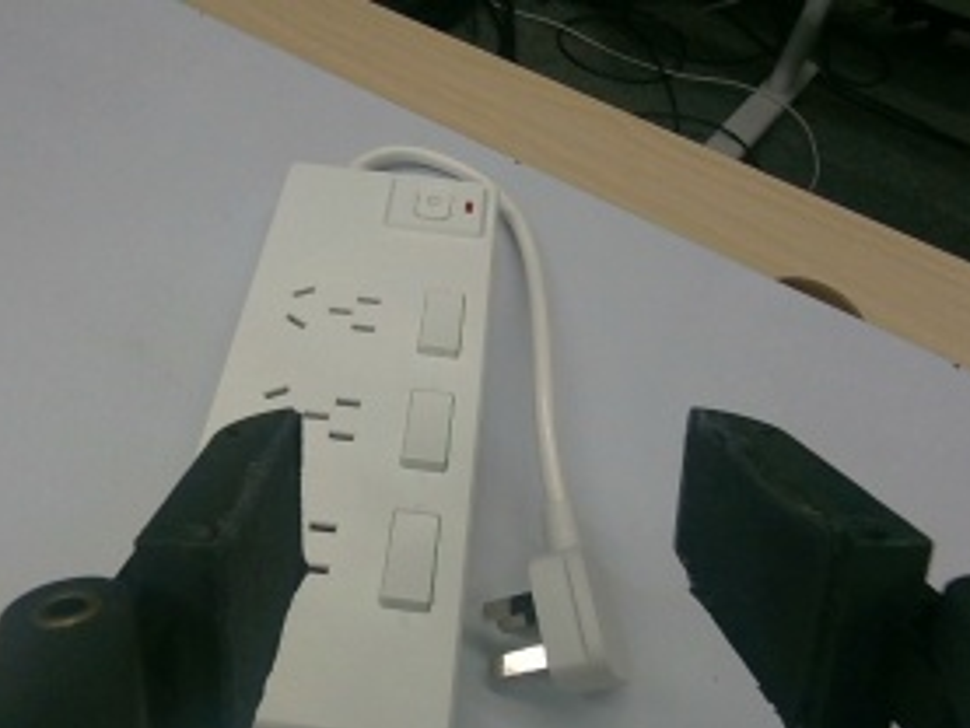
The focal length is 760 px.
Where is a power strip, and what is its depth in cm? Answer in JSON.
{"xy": [358, 341], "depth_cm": 25.9}
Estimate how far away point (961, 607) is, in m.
0.064
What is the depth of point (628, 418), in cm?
27.6
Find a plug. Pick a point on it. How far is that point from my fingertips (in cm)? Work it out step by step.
Where the fingertips would meet: at (482, 463), depth: about 11.2 cm
Plug: at (555, 617), depth: about 20.2 cm
Ahead = object depth - fingertip depth = 20.2 - 11.2 = 9.0 cm
Right of the fingertips: about 2.6 cm
Down from the fingertips: about 4.6 cm
Straight-line distance = sqrt(ahead^2 + right^2 + down^2) = sqrt(9.0^2 + 2.6^2 + 4.6^2) = 10.4 cm
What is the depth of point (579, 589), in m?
0.203
